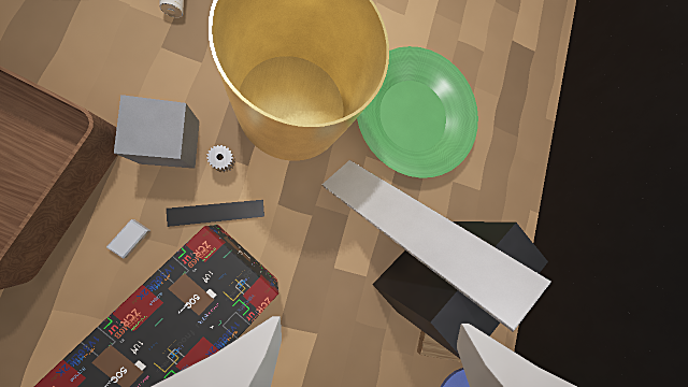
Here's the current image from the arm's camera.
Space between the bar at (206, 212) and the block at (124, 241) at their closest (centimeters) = 1.5
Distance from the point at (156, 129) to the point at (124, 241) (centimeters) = 11.1
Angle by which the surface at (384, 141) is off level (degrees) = 26
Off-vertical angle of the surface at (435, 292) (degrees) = 0
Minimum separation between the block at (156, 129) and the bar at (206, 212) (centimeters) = 3.9
